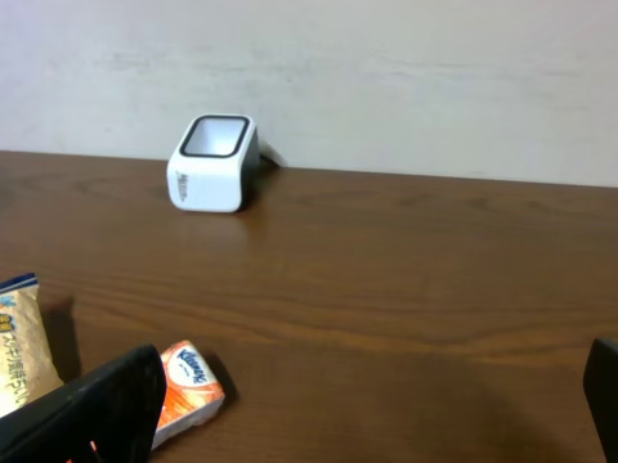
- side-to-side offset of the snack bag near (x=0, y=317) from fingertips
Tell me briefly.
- It's 10.1 in to the left.
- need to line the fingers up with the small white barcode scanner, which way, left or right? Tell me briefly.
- It's left for the small white barcode scanner.
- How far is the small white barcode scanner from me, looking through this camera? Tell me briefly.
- About 18.8 in.
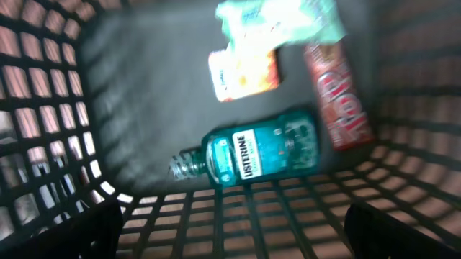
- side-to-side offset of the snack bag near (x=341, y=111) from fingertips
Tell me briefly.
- It's 5.3 in to the right.
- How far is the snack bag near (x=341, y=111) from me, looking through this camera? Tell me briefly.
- About 11.3 in.
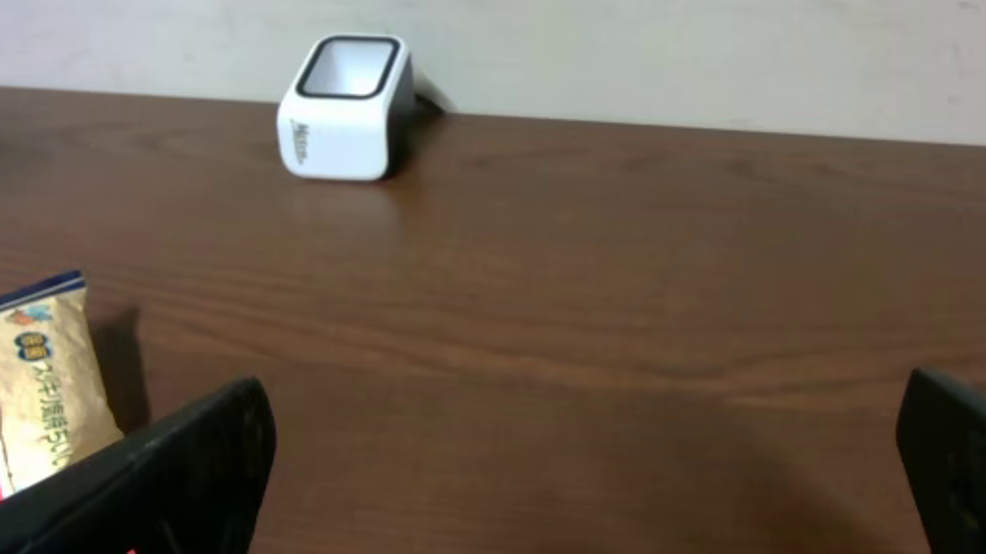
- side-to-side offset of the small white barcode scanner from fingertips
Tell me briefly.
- It's 7.0 in to the left.
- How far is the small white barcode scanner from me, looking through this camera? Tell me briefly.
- About 18.8 in.
